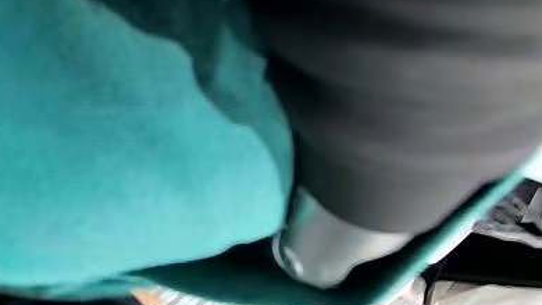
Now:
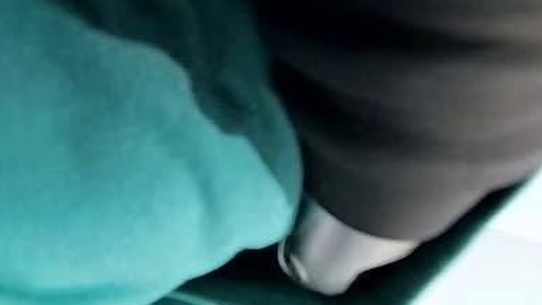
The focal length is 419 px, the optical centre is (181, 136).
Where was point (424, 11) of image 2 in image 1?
on the gripper
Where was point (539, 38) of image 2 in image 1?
on the gripper
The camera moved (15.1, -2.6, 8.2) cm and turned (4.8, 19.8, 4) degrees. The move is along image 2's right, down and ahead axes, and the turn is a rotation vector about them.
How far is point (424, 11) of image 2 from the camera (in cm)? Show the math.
In image 1: it moves with the camera, so can't triangulate
Estimated depth ≈ 6.3 cm
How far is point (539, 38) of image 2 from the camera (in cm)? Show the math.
In image 1: it moves with the camera, so can't triangulate
Estimated depth ≈ 6.4 cm
